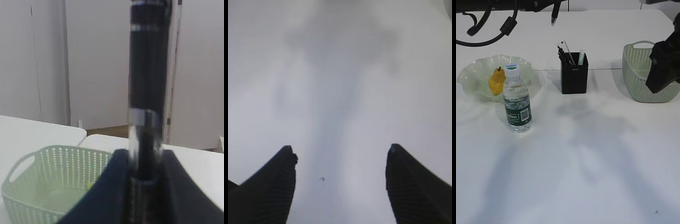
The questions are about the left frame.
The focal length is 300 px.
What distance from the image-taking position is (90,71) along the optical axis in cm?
184.6

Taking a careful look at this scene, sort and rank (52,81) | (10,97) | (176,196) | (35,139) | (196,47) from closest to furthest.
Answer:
(176,196) < (35,139) < (10,97) < (196,47) < (52,81)

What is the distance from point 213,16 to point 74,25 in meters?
0.78

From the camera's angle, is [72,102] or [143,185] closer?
[143,185]

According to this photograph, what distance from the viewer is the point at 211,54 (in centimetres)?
158.9

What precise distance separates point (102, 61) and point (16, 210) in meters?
1.45

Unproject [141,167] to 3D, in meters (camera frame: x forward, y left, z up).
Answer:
(0.089, -0.009, -0.016)

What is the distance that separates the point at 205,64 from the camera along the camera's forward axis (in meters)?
1.61

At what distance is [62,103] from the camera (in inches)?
74.92

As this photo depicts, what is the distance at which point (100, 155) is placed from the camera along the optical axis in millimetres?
553

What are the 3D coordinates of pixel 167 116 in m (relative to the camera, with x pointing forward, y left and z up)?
(1.711, -0.325, -0.027)

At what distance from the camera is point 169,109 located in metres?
1.69

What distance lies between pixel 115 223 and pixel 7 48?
4.447 ft

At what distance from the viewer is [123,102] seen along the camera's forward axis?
2.00 metres

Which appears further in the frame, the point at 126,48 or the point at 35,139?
the point at 126,48

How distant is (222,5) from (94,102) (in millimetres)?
971

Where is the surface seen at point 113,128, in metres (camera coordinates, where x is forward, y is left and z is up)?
(2.068, -0.007, -0.119)

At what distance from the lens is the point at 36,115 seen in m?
1.65

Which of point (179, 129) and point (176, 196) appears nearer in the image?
point (176, 196)

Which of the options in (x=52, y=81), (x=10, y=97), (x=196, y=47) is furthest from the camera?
(x=52, y=81)

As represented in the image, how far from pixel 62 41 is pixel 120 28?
350 mm

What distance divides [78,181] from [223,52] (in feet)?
4.30

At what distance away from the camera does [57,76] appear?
1777 millimetres
